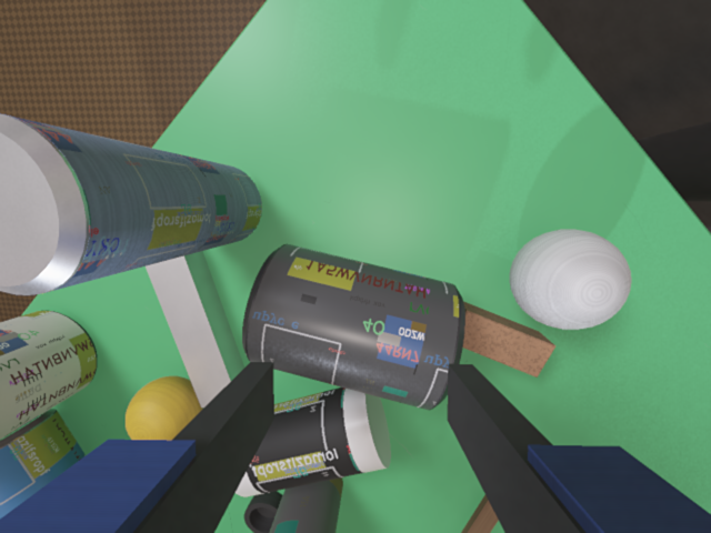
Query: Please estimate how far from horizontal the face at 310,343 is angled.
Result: 1 degree
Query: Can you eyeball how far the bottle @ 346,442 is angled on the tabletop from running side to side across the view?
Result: 19 degrees
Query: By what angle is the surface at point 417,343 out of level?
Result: 20 degrees
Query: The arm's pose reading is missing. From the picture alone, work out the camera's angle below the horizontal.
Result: 77 degrees
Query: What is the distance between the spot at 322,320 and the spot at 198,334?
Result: 11.9 centimeters
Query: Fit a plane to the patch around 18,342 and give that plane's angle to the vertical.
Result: 0 degrees
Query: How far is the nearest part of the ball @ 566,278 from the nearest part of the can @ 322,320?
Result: 3.2 centimeters
